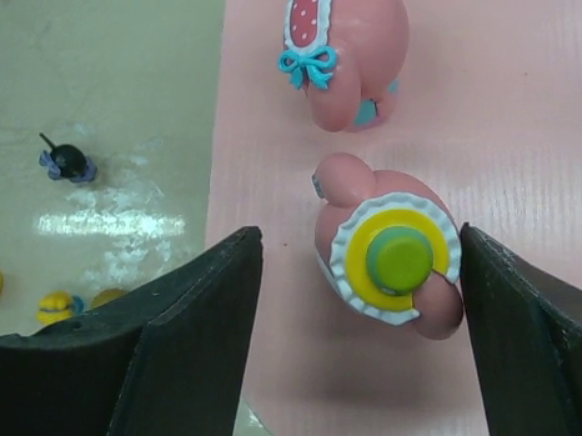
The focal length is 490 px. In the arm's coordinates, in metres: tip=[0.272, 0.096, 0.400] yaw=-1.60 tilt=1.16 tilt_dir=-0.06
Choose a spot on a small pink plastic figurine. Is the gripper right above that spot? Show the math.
Small pink plastic figurine: at (387, 247)
Spot straight below the gripper: (358, 236)
Error right in the picture ≈ 0.005 m
Error up in the picture ≈ -0.008 m
Picture right, in the arm's axes = (cos(yaw), sin(yaw)) = (cos(-1.60), sin(-1.60)) = (-0.029, -1.000)
Picture up, in the arm's axes = (-sin(yaw), cos(yaw)) = (1.000, -0.029)
Move = error right × picture right + error up × picture up = 0.005 × (-0.029, -1.000) + (-0.008) × (1.000, -0.029) = (-0.008, -0.005) m
Target = tip + move = (0.272, 0.096) + (-0.008, -0.005) = (0.264, 0.091) m
Length of the move = √((-0.008)² + (-0.005)²) = 0.009 m
Lined up (within 0.02 m)? 0.009 < 0.02, so yes
